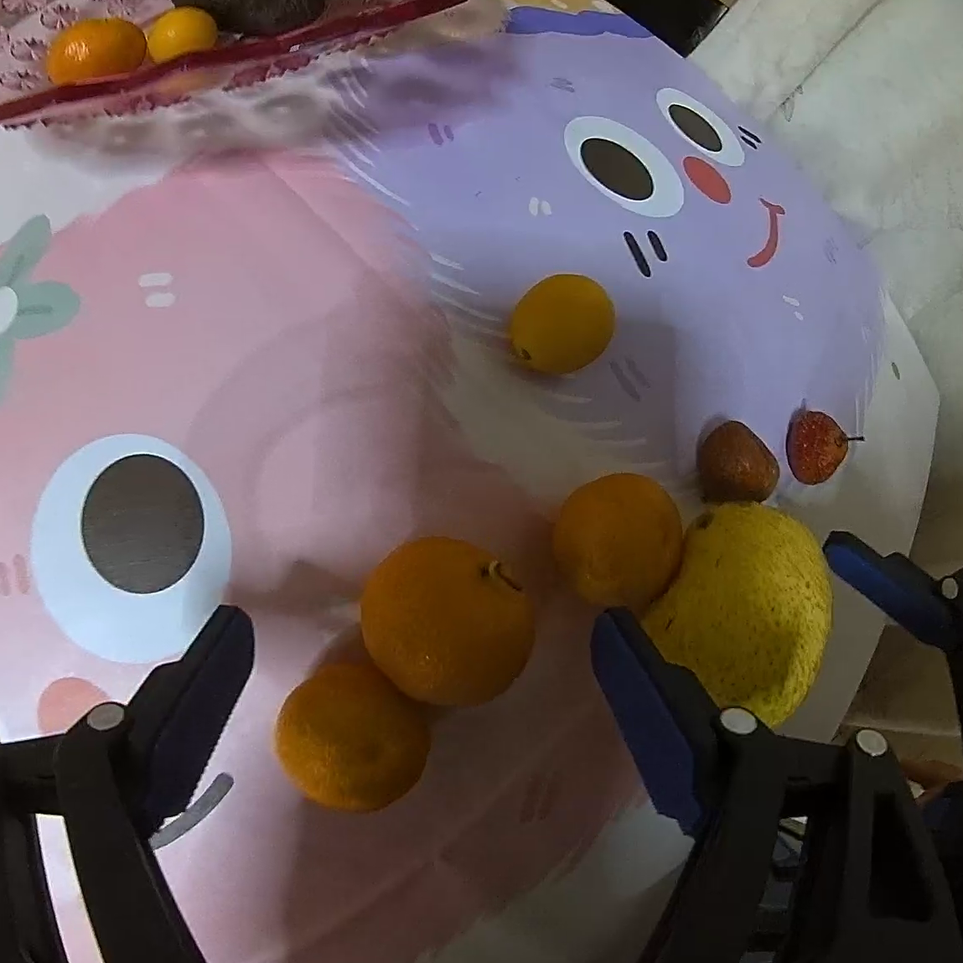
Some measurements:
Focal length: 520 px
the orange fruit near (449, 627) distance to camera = 11 centimeters
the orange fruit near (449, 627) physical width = 4 centimeters
